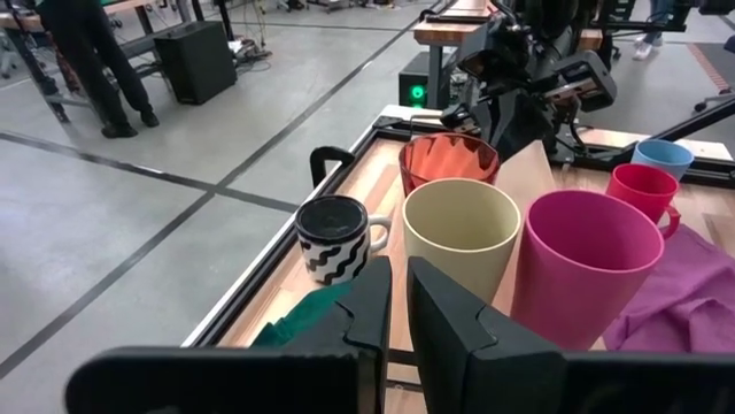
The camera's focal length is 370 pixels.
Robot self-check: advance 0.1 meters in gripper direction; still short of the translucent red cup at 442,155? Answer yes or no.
yes
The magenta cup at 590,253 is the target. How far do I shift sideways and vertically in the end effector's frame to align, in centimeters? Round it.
right by 15, down by 6
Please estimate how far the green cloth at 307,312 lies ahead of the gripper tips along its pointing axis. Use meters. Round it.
0.28
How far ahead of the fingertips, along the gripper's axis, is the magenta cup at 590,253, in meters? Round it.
0.14
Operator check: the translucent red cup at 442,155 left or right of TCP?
right
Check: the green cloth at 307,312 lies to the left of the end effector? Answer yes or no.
yes
